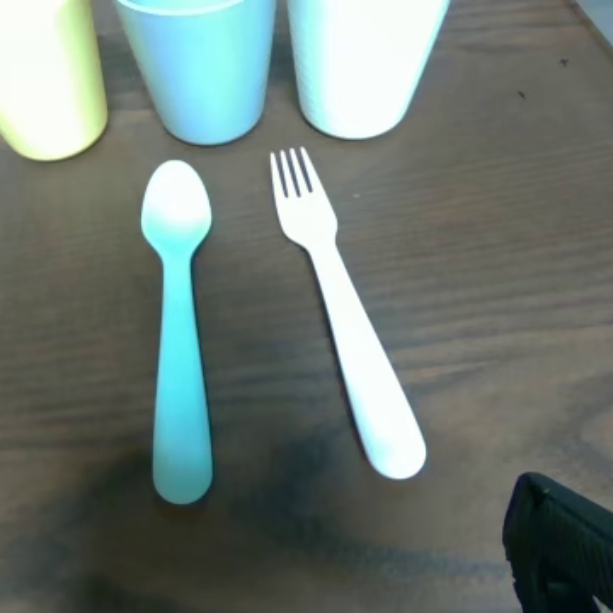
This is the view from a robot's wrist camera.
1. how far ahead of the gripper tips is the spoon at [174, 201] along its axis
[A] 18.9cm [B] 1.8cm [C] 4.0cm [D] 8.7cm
[A]
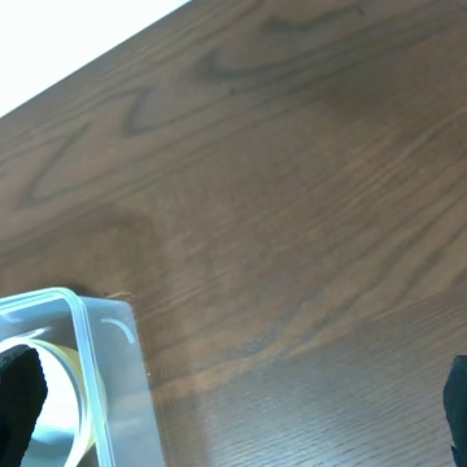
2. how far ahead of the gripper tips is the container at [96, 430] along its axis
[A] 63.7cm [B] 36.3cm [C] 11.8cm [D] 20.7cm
[C]
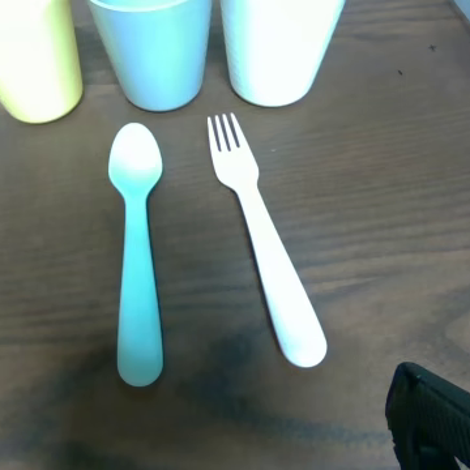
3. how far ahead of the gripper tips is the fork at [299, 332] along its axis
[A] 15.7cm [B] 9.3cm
[B]
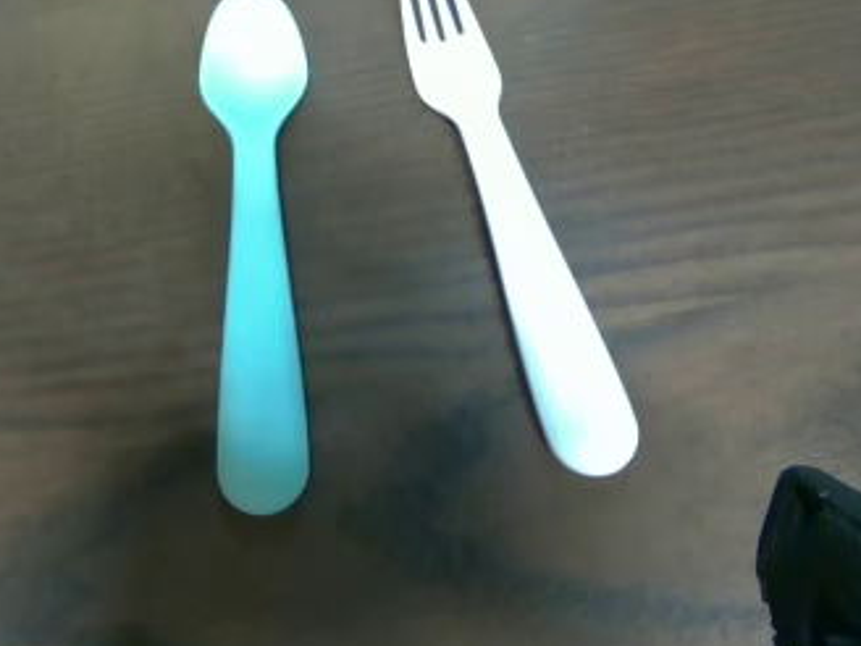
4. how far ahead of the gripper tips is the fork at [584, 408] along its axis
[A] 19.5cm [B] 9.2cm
[B]
